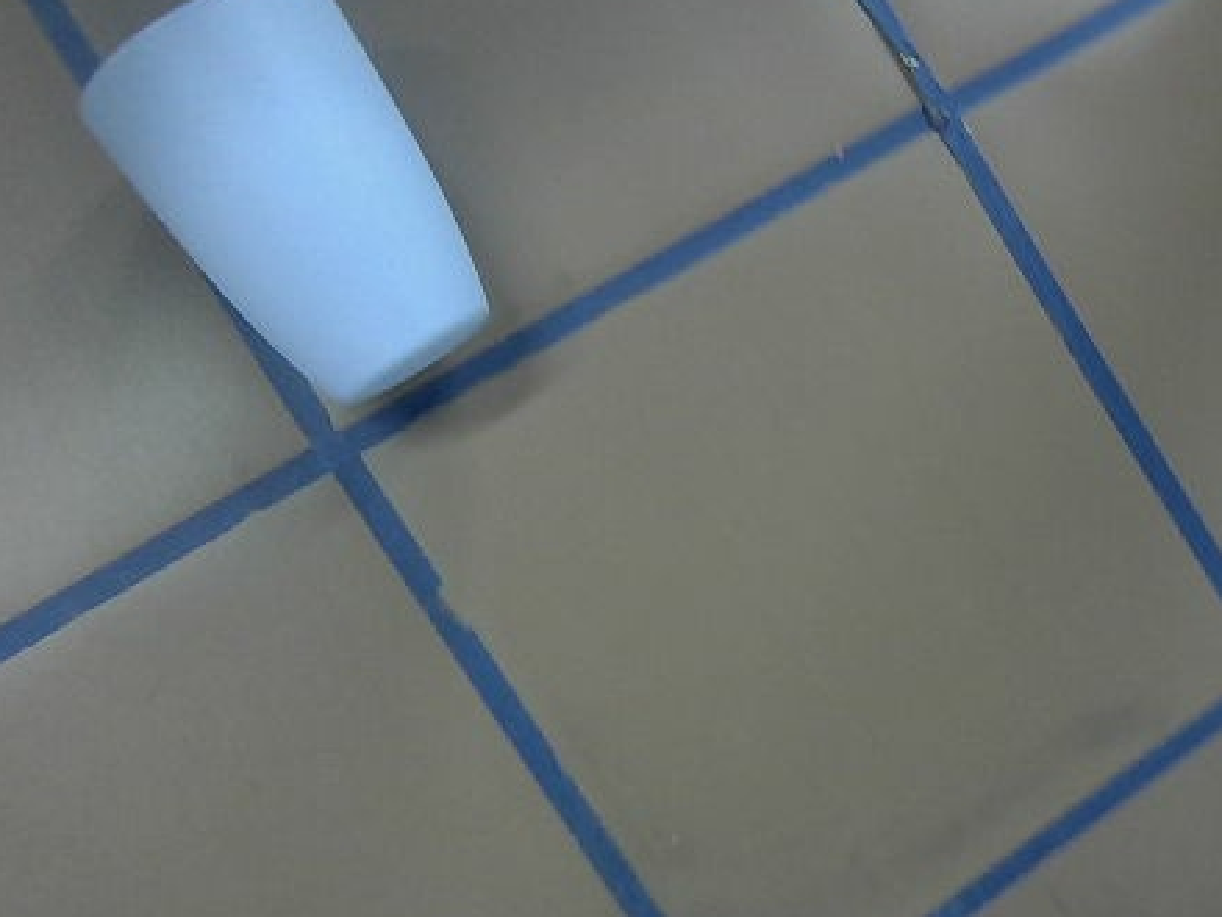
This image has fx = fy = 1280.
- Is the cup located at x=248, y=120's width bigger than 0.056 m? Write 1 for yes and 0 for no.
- 1
